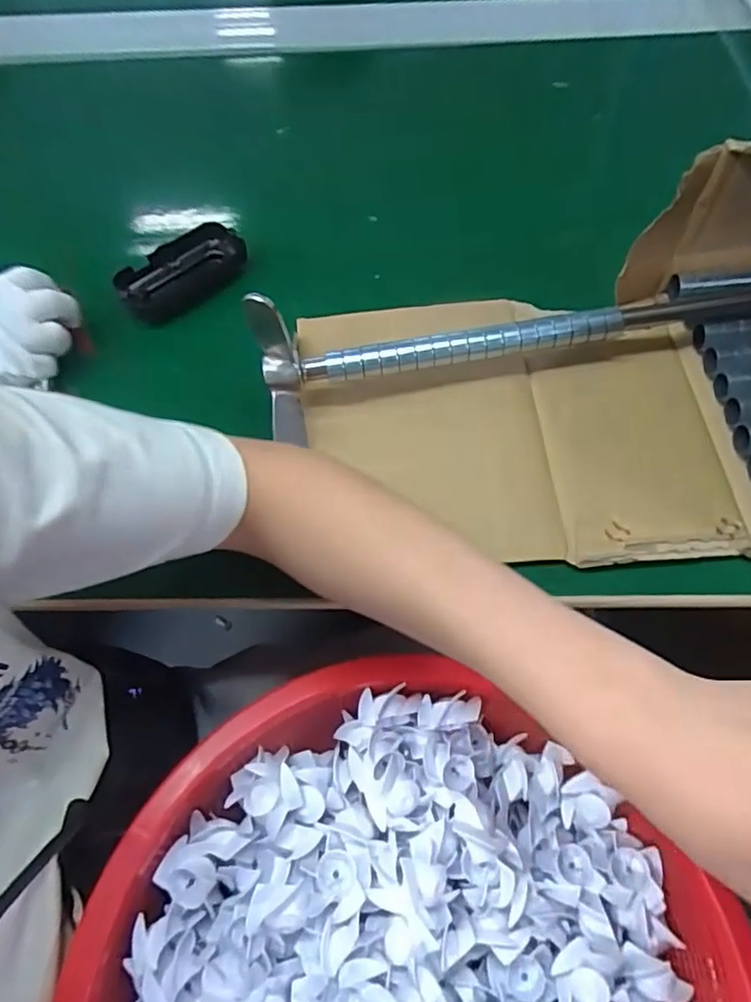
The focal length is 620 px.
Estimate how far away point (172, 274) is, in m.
0.520
